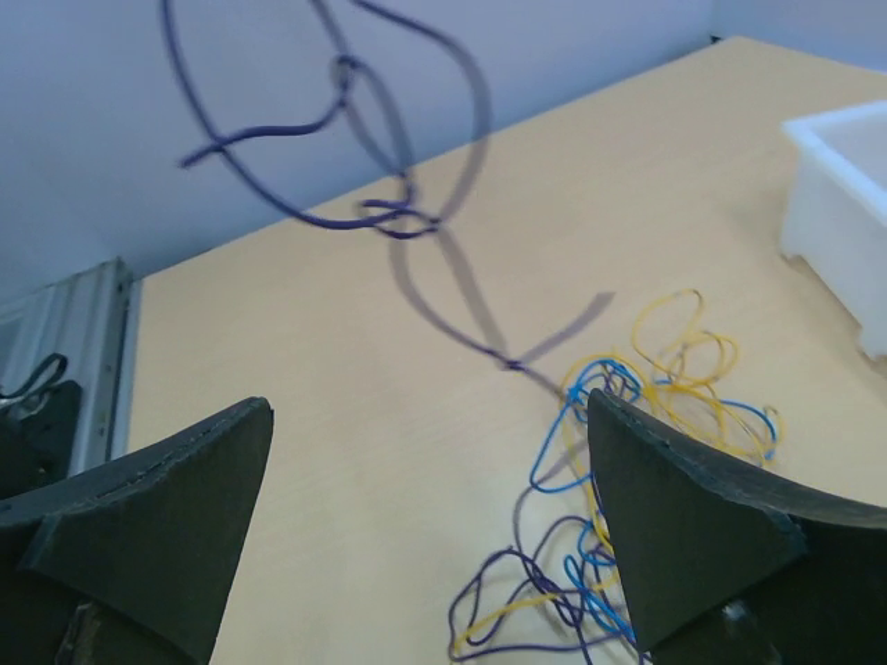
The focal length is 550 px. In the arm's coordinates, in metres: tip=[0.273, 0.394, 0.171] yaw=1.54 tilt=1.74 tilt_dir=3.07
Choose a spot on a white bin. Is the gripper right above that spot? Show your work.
White bin: at (846, 194)
Spot straight below the gripper: (505, 626)
Error right in the picture ≈ 0.207 m
Error up in the picture ≈ 0.160 m
Picture right, in the arm's axes = (cos(yaw), sin(yaw)) = (cos(1.54), sin(1.54)) = (0.031, 1.000)
Picture up, in the arm's axes = (-sin(yaw), cos(yaw)) = (-1.000, 0.031)
Move = error right × picture right + error up × picture up = 0.207 × (0.031, 1.000) + 0.160 × (-1.000, 0.031) = (-0.154, 0.212) m
Goal = tip + move = (0.273, 0.394) + (-0.154, 0.212) = (0.119, 0.606) m
Distance to move = √((-0.154)² + 0.212²) = 0.262 m
Lined up (within 0.02 m)? 0.262 ≥ 0.02, so no
